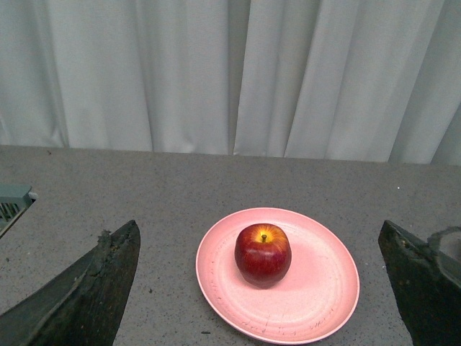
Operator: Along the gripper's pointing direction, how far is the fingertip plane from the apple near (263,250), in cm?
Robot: 19.1
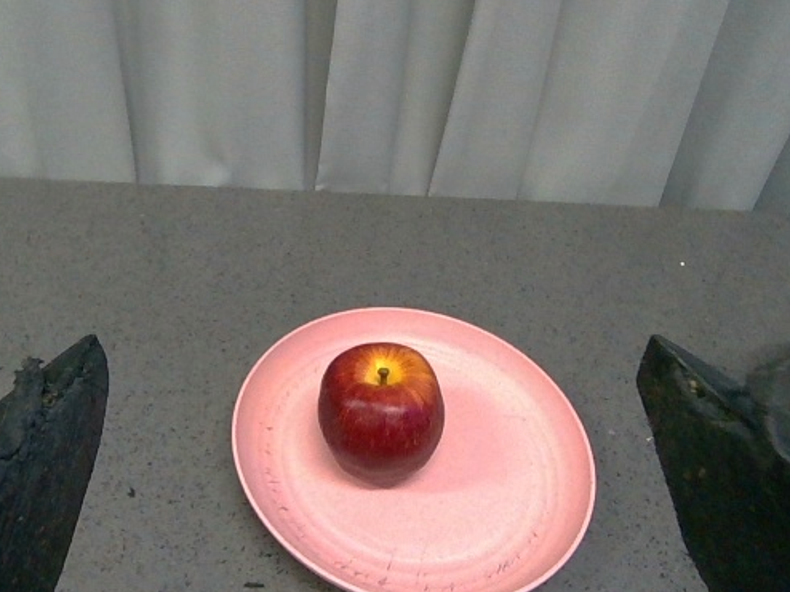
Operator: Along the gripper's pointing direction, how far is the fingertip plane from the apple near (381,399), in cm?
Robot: 19.3
